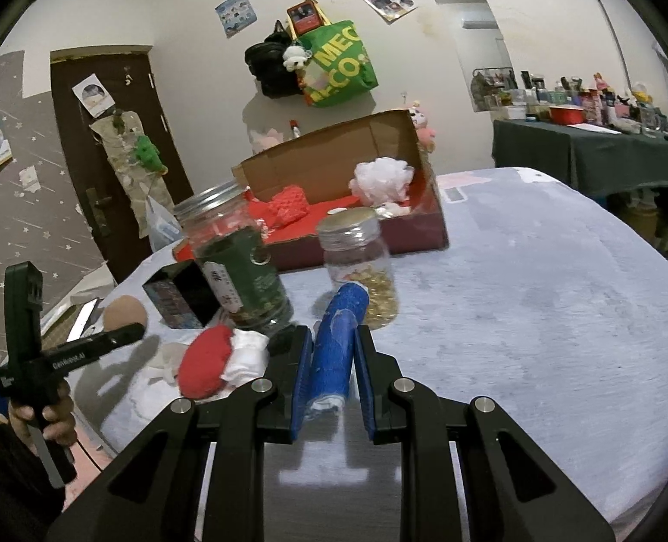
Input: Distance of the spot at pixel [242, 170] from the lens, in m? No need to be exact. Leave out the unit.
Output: 0.51
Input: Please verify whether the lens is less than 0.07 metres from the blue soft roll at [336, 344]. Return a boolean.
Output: false
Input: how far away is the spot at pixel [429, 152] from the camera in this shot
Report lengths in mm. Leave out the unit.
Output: 1160
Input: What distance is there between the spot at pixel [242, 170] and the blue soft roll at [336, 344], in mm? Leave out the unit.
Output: 509
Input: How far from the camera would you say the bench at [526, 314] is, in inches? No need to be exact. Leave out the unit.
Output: 6
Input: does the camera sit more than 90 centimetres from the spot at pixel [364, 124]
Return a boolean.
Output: false
